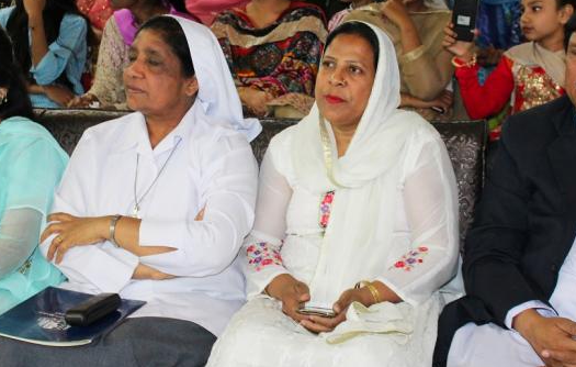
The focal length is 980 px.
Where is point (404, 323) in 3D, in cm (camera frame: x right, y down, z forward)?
(26, 32, 223)

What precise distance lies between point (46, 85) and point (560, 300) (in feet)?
8.68

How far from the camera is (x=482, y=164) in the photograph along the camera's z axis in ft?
8.60

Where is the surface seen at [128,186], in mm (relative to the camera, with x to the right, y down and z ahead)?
(-427, 7, 2621)

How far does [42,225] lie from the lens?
2.62 metres

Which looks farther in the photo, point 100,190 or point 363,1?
point 363,1

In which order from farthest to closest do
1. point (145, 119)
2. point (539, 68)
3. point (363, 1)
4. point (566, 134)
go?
1. point (363, 1)
2. point (539, 68)
3. point (145, 119)
4. point (566, 134)

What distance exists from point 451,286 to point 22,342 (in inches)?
42.4

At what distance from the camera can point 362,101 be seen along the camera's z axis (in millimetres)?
2498

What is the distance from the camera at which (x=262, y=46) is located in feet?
12.4

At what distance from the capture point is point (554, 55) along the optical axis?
11.4 ft

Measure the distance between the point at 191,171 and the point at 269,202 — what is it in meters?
0.22

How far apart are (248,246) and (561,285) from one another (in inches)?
31.0

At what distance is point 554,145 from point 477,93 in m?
1.17

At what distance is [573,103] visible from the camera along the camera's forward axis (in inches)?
91.7

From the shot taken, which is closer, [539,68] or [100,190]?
[100,190]

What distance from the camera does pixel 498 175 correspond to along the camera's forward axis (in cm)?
236

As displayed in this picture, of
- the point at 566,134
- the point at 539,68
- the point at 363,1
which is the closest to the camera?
the point at 566,134

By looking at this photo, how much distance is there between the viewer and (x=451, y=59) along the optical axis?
3740mm

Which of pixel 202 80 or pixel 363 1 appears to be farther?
pixel 363 1

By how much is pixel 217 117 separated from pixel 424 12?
162cm

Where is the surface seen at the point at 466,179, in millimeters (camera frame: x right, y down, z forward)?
(475, -11, 2613)

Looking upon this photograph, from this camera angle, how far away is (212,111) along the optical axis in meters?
2.72
